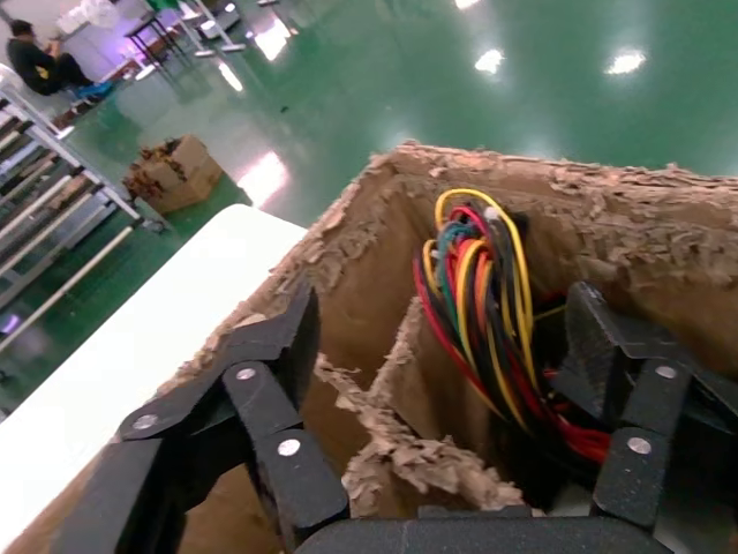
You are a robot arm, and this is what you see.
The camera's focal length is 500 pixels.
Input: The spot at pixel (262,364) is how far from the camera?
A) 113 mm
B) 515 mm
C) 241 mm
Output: A)
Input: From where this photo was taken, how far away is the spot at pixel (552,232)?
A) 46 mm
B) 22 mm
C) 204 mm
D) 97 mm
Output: C)
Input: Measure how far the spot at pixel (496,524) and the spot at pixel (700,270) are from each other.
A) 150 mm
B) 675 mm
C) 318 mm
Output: A)
